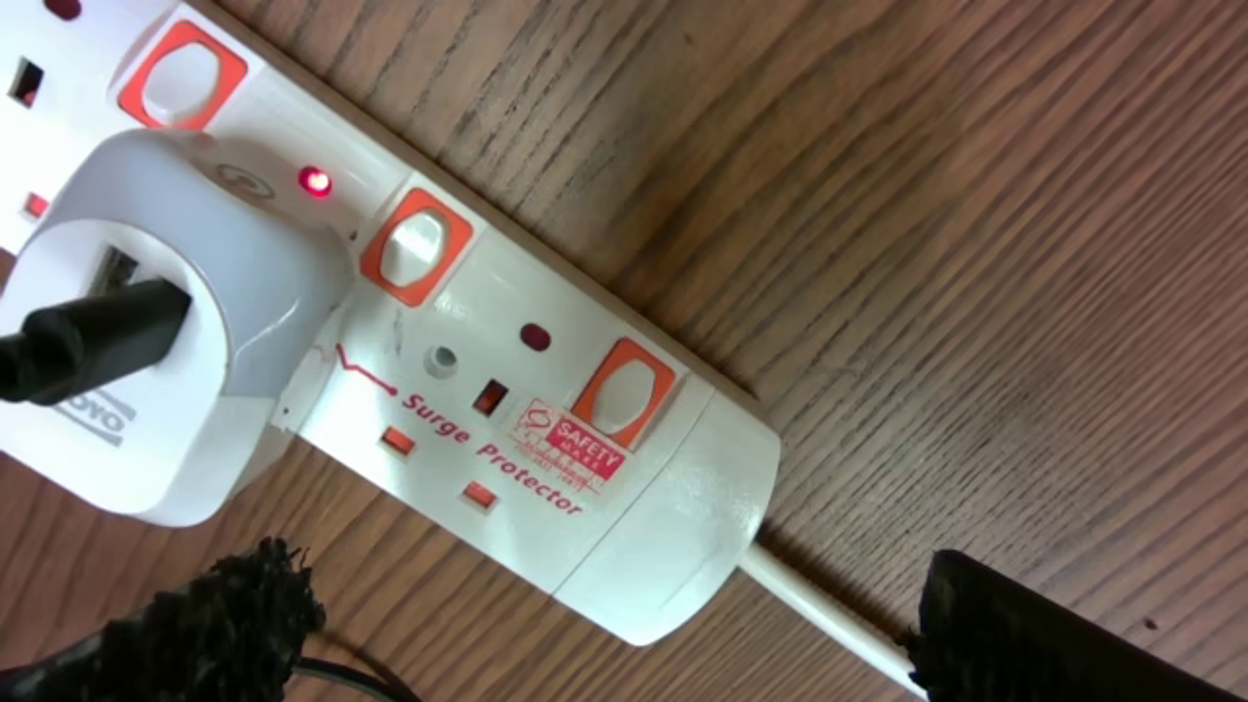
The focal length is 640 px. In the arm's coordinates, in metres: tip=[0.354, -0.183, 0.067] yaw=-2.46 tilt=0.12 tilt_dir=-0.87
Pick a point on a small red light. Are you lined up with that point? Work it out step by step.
Small red light: at (314, 178)
Going straight down, the gripper lands at: (619, 440)
Offset right in the picture ≈ -0.062 m
Offset up in the picture ≈ 0.055 m
Picture right, in the arm's axes = (cos(yaw), sin(yaw)) = (cos(-2.46), sin(-2.46)) = (-0.777, -0.630)
Picture up, in the arm's axes = (-sin(yaw), cos(yaw)) = (0.630, -0.777)
Move = offset right * picture right + offset up * picture up = -0.062 * (-0.777, -0.630) + 0.055 * (0.630, -0.777) = (0.083, -0.004) m
Goal = tip + move = (0.354, -0.183) + (0.083, -0.004) = (0.437, -0.187) m
Distance to move = sqrt(0.083^2 + (-0.004)^2) = 0.083 m
Lined up (within 0.02 m)? 0.083 >= 0.02, so no
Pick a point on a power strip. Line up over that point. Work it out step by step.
Power strip: at (527, 412)
Going straight down, the gripper lands at: (619, 440)
Offset right in the picture ≈ -0.021 m
Offset up in the picture ≈ 0.006 m
Picture right, in the arm's axes = (cos(yaw), sin(yaw)) = (cos(-2.46), sin(-2.46)) = (-0.777, -0.630)
Picture up, in the arm's axes = (-sin(yaw), cos(yaw)) = (0.630, -0.777)
Move = offset right * picture right + offset up * picture up = -0.021 * (-0.777, -0.630) + 0.006 * (0.630, -0.777) = (0.020, 0.009) m
Goal = tip + move = (0.354, -0.183) + (0.020, 0.009) = (0.374, -0.174) m
Distance to move = sqrt(0.020^2 + 0.009^2) = 0.022 m
Lined up already (within 0.02 m)? 0.022 >= 0.02, so no
